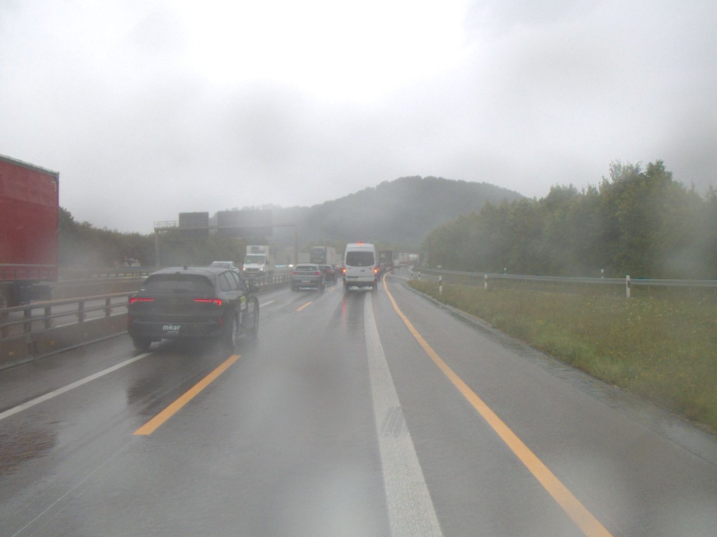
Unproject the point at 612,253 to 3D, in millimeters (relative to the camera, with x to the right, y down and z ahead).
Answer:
(18591, -1045, 54375)

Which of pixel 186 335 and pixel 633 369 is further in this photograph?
pixel 186 335

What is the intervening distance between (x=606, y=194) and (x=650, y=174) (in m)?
3.26

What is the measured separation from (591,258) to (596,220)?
3112 millimetres

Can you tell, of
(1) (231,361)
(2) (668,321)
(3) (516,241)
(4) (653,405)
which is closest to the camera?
(4) (653,405)

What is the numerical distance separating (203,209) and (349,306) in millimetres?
29880

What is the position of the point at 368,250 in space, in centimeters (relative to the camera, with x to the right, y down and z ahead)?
(58, -96, 4200)

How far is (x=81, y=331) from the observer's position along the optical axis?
42.8ft

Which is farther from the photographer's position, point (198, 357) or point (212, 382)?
point (198, 357)

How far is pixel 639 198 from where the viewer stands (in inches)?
1960

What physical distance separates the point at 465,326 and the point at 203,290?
329 inches

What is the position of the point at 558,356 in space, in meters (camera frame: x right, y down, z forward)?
(3.54, 1.49, 13.21)

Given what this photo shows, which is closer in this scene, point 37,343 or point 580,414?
point 580,414

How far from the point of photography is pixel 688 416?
8.16 meters

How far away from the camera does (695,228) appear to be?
4359 centimetres

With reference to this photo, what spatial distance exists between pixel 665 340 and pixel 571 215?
44956 millimetres

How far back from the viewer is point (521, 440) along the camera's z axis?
6.61 m

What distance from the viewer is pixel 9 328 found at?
36.4 ft

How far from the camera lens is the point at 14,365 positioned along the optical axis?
11138mm

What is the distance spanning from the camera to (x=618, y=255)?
51.8 meters

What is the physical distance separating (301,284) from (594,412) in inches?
1370

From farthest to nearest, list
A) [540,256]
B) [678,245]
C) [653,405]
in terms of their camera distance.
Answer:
[540,256] → [678,245] → [653,405]

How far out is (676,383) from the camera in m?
8.75
